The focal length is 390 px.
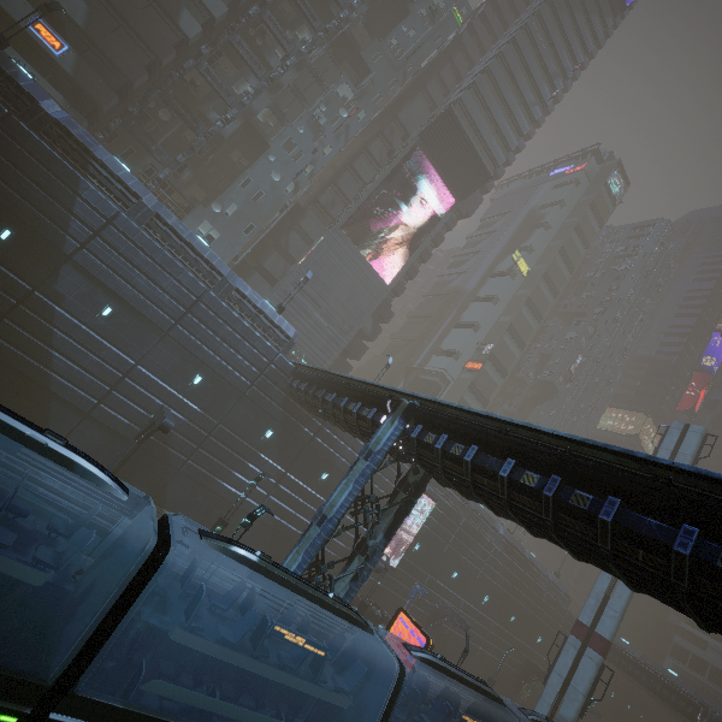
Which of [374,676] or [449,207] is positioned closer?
[374,676]

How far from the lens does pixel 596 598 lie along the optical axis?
26.8 metres

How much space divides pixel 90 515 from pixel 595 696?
7077cm

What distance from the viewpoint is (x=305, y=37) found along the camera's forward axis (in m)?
37.7

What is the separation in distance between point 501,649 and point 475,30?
74.0 m

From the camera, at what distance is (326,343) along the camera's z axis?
40.0 m

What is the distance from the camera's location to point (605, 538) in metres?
8.26

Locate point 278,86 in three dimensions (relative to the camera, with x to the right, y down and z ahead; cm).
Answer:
(-789, -2633, 3672)

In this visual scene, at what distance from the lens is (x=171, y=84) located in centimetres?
3112

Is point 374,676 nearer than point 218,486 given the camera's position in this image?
Yes

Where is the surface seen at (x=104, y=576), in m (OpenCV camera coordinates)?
(-5.44, 4.57, 8.11)

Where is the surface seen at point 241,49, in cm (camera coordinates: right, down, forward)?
(-1114, -2895, 3565)

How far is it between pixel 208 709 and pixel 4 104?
26680 millimetres

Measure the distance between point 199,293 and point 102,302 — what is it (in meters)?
5.02

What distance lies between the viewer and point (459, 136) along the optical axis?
43.0 meters

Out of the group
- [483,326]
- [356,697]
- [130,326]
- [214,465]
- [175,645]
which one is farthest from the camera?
[483,326]

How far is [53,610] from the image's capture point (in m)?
8.78

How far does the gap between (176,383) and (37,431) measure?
16.9 meters

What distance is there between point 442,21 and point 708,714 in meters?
78.0

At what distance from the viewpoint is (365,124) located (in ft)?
144

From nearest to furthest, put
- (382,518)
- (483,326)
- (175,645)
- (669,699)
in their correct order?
(175,645) < (382,518) < (669,699) < (483,326)

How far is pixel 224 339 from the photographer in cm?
2435

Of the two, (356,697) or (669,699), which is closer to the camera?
(356,697)
